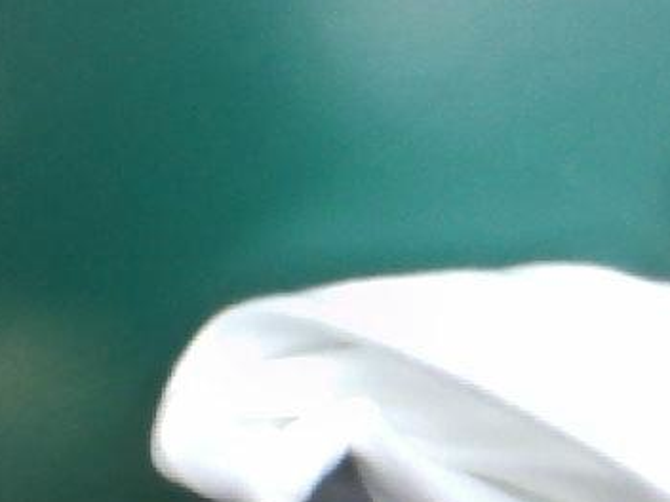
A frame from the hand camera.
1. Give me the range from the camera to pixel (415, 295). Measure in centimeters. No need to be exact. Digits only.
11
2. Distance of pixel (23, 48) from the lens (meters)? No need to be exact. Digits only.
0.09
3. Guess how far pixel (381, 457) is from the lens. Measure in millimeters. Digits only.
108
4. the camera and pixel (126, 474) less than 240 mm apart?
Yep
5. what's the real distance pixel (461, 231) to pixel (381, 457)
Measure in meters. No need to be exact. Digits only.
0.03
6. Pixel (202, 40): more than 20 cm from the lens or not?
Nope
